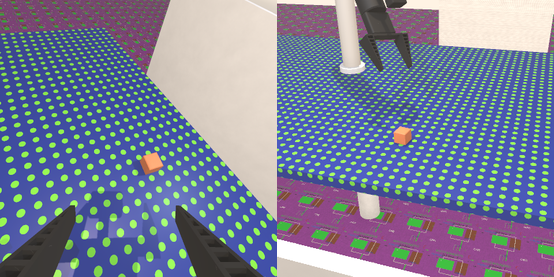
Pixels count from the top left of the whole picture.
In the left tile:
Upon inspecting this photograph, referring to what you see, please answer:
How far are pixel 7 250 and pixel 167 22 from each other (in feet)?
3.199

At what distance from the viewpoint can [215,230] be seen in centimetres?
28.4

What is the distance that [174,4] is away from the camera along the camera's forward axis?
68.1cm

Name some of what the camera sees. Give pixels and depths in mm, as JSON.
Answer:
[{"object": "block", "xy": [151, 163], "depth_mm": 287}]

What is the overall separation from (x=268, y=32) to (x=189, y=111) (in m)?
0.400

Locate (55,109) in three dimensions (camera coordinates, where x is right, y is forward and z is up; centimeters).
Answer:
(-20.1, 33.2, 7.0)

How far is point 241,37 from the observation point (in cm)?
54.2

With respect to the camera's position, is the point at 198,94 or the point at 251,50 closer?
the point at 251,50

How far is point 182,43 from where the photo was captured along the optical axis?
0.721 metres

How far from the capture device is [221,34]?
58.3 centimetres

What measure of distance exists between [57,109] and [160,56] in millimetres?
727

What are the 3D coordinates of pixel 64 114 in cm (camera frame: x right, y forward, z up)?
(-17.7, 33.1, 5.7)

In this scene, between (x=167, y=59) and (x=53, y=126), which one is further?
(x=167, y=59)

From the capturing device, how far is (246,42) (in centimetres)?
53.6

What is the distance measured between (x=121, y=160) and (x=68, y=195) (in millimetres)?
119

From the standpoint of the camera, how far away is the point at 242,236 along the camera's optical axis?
29.1 cm

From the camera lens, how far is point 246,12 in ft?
1.670

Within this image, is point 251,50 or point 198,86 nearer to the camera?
point 251,50
